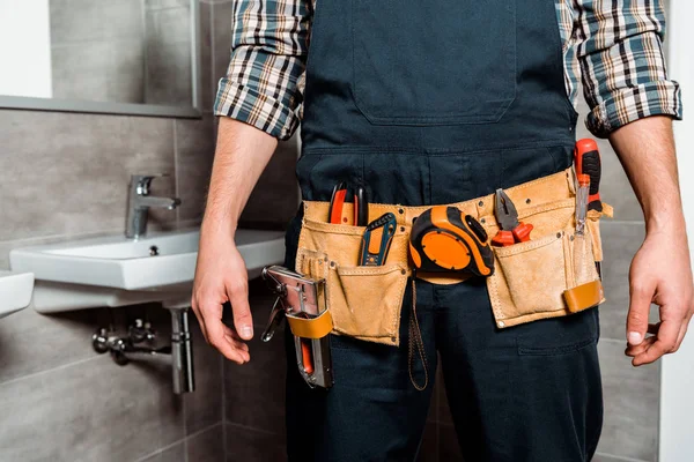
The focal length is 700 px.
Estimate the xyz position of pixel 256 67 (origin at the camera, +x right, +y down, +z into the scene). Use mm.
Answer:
(-133, -240, 1028)

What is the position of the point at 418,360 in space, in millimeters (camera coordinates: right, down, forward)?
(94, 172, 924)

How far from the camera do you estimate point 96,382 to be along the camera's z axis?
1.72 meters

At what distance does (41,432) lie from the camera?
1592mm

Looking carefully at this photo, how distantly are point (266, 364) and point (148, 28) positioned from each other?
39.0 inches

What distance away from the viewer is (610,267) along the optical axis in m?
1.57

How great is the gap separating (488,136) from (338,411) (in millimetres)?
410

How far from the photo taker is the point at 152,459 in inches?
73.7

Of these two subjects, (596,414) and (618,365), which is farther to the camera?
(618,365)

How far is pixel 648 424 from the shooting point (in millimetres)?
1570

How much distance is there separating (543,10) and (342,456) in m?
0.64

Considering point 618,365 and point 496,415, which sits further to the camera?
point 618,365

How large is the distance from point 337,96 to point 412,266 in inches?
9.9

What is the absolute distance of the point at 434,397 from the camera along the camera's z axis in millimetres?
1771

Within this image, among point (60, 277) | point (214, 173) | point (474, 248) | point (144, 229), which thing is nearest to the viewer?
point (474, 248)

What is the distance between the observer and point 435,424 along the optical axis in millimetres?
1783

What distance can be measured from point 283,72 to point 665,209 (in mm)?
560

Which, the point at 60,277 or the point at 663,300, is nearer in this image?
the point at 663,300

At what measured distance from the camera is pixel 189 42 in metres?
1.98

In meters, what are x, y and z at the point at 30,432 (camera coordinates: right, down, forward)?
(-0.71, 0.45, 1.57)

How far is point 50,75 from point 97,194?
11.6 inches

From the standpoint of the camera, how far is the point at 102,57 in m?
1.75

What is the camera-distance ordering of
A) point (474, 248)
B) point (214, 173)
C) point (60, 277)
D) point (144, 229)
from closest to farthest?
1. point (474, 248)
2. point (214, 173)
3. point (60, 277)
4. point (144, 229)
